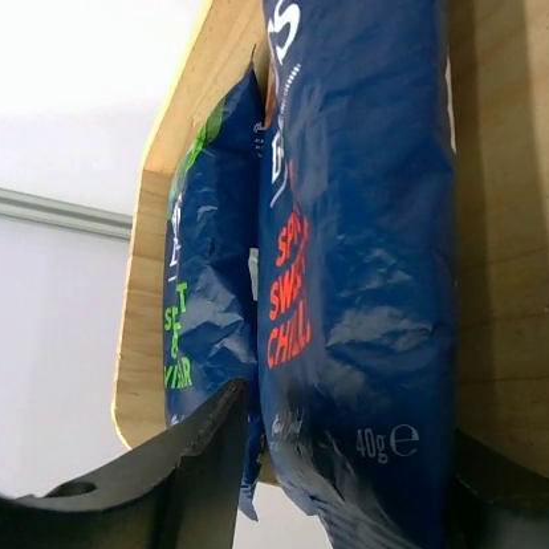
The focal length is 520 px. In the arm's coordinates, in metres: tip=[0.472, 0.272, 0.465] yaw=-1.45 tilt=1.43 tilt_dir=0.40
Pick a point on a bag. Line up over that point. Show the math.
Bag: at (358, 325)
Where the gripper would land: (312, 391)
Offset right in the picture ~ 0.056 m
Offset up in the picture ~ -0.003 m
Picture right, in the arm's axes = (cos(yaw), sin(yaw)) = (cos(-1.45), sin(-1.45)) = (0.121, -0.993)
Picture up, in the arm's axes = (-sin(yaw), cos(yaw)) = (0.993, 0.121)
Move = offset right * picture right + offset up * picture up = 0.056 * (0.121, -0.993) + (-0.003) * (0.993, 0.121) = (0.004, -0.056) m
New position = tip + move = (0.472, 0.272) + (0.004, -0.056) = (0.476, 0.216) m
Distance to move = sqrt(0.004**2 + (-0.056)**2) = 0.056 m
Lined up before the move (within 0.02 m)? 0.056 >= 0.02, so no
